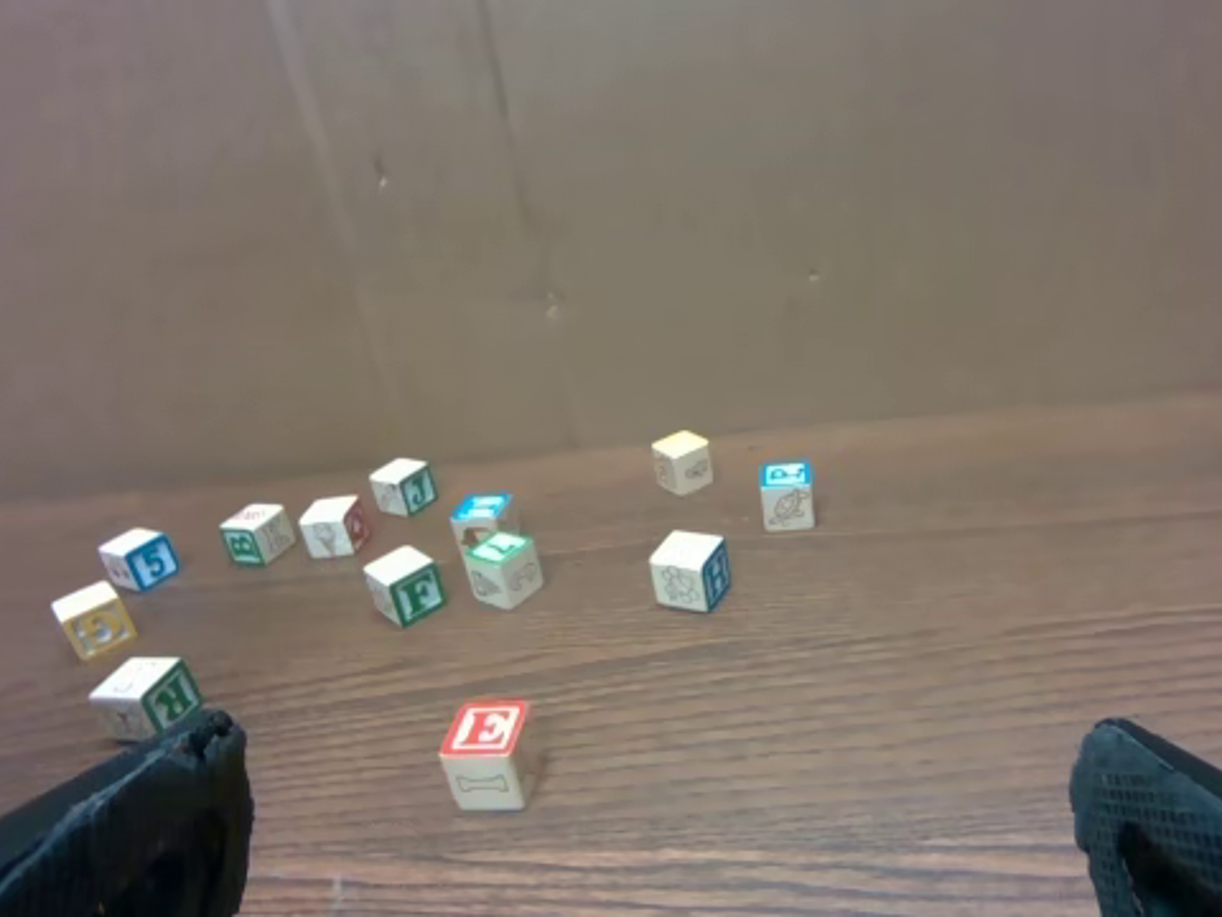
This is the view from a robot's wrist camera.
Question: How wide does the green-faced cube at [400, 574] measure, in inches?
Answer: 1.4 in

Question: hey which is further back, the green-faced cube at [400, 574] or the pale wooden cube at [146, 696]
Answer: The green-faced cube

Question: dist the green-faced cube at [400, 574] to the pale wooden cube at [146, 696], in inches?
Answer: 5.1 in

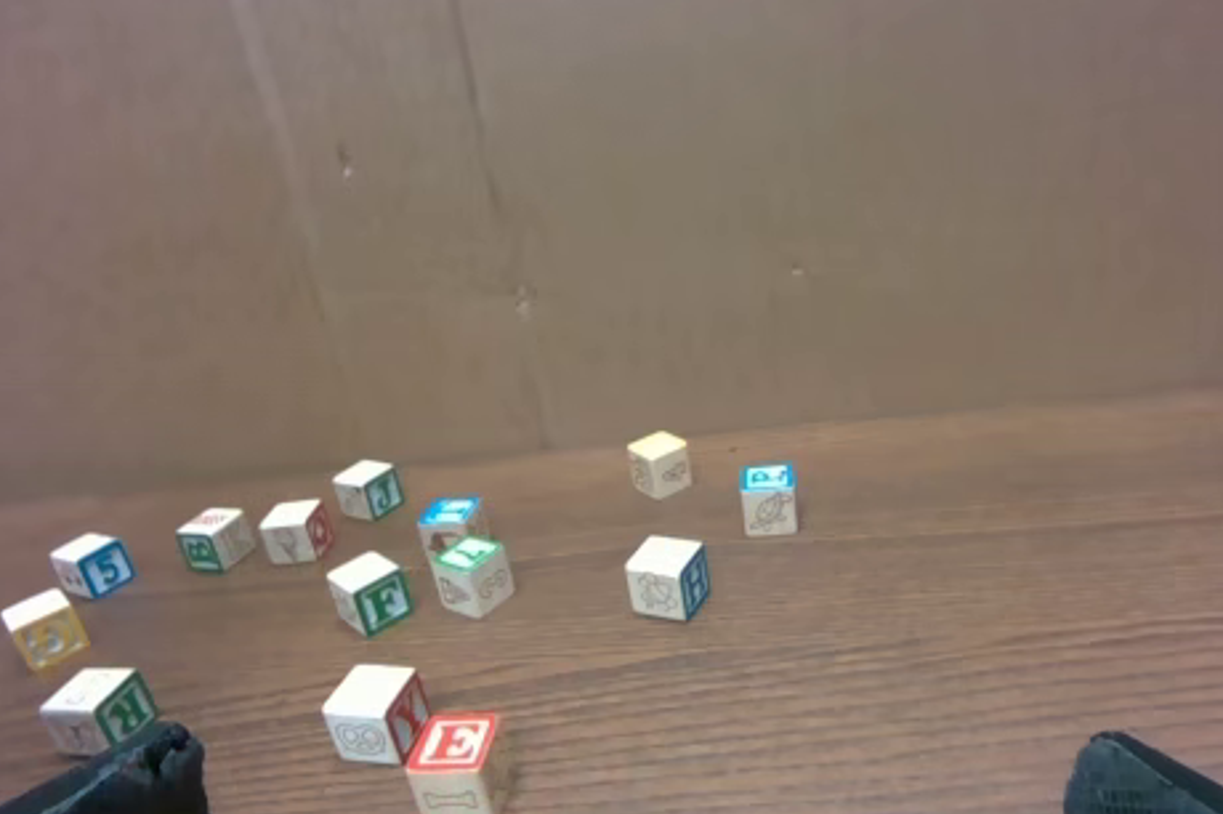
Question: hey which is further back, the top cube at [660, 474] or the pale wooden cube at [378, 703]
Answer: The top cube

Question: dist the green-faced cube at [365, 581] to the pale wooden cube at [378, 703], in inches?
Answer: 4.2 in

